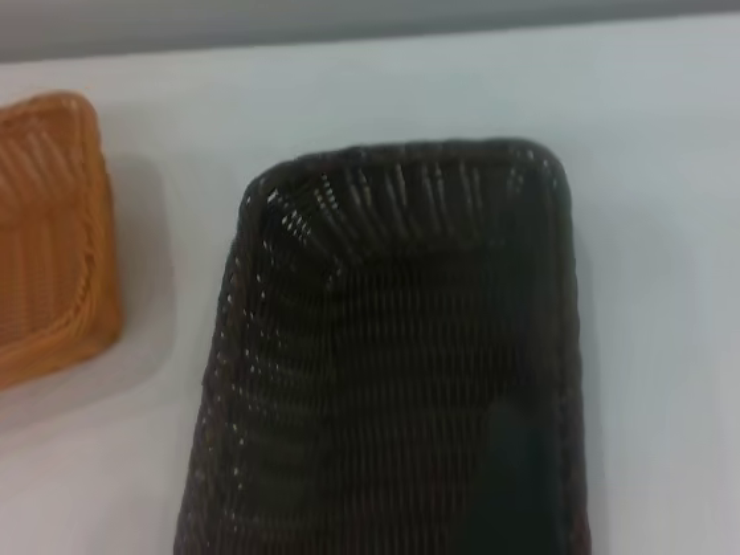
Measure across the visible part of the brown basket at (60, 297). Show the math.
True size ~ 20.7 cm
Edge pixels: (60, 93), (60, 368)
Size in the image = 368 - 93 = 275 px
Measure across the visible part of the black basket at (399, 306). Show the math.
True size ~ 20.2 cm
Edge pixels: (211, 346), (577, 347)
Size in the image = sqrt((577 - 211)**2 + (347 - 346)**2) = 366 px
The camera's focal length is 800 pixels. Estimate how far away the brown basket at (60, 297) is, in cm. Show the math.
Depth = focal length * true size / size in the image = 800 * 20.7 / 275 = 60.2 cm
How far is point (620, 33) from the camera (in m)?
0.64
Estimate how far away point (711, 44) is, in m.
0.61
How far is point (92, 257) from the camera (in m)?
0.52
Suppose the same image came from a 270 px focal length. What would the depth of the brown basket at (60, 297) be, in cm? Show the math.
Depth = focal length * true size / size in the image = 270 * 20.7 / 275 = 20.3 cm
